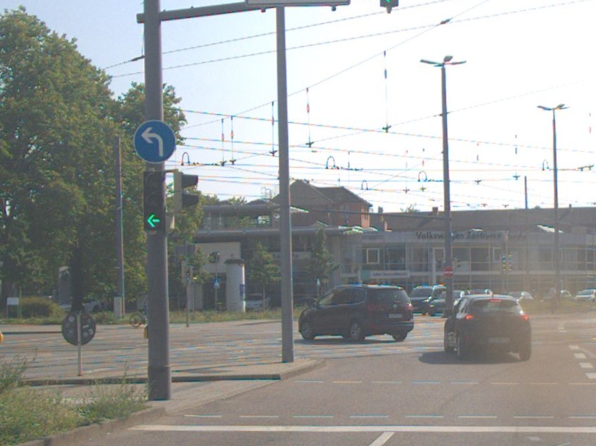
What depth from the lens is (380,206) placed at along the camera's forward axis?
67.0 meters

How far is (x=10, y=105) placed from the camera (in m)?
76.3

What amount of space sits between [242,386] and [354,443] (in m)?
7.41

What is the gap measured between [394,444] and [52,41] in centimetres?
7387

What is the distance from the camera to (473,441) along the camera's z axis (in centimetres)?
1186

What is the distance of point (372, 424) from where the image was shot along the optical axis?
13567 mm

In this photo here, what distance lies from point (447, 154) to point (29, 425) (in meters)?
55.0

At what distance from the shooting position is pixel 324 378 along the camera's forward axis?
21.0m

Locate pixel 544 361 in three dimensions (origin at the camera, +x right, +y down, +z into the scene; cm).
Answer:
(554, 297, 2589)

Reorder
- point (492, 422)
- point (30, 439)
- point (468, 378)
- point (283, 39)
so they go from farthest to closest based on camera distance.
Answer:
point (283, 39) → point (468, 378) → point (492, 422) → point (30, 439)

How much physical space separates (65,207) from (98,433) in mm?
64691

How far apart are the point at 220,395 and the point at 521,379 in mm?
6318

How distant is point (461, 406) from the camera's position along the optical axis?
1554 cm

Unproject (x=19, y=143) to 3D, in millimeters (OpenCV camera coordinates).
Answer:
(-17492, -4756, 76464)

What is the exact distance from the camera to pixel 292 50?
23.4 metres

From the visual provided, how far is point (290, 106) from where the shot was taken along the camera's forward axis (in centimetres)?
2443

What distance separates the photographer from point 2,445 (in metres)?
10.8

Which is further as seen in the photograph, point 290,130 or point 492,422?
point 290,130

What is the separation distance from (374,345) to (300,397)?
15400mm

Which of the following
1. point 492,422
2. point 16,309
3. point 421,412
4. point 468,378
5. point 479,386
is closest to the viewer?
point 492,422

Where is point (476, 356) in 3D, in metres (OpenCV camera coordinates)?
(4.18, 3.00, 27.14)

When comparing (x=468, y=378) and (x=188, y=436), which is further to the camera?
(x=468, y=378)

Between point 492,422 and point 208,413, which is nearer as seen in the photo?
point 492,422
